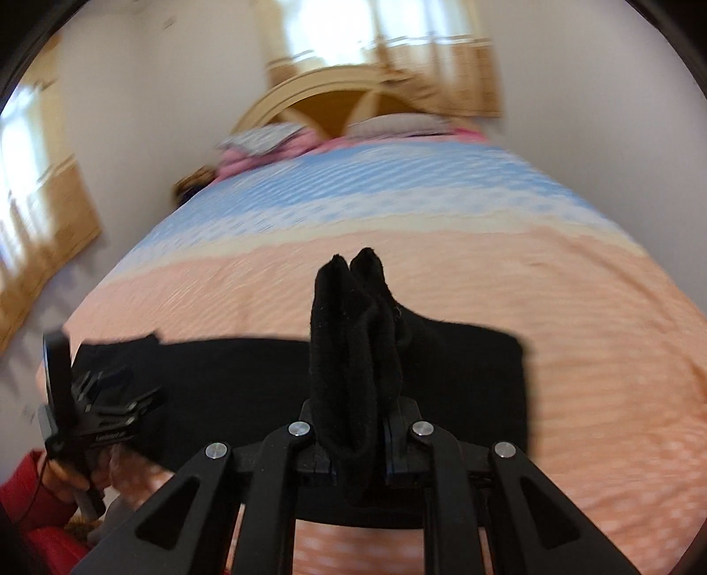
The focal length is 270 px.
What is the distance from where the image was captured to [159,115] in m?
1.419

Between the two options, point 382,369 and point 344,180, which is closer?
point 382,369

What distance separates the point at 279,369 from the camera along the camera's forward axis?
9.25 inches

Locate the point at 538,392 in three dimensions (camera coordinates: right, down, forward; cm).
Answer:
(15.3, 7.5, 18.0)

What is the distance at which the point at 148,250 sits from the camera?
0.704 meters

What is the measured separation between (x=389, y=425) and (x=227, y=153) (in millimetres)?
1694

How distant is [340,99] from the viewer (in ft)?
4.605

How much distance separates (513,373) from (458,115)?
1.801m

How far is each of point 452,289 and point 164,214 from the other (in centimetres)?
228.3

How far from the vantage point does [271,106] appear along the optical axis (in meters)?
1.453

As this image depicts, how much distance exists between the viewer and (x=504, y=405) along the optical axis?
6.79 inches

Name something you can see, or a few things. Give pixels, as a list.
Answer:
- pants (353, 335)

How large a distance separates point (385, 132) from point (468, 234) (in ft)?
4.041

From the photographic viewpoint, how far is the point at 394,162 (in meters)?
0.828

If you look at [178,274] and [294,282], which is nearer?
[294,282]

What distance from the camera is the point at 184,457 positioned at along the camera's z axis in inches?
6.86

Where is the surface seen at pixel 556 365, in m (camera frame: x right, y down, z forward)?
(0.182, 0.056, 0.191)

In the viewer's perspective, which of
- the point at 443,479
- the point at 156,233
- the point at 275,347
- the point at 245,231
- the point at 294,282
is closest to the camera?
the point at 443,479
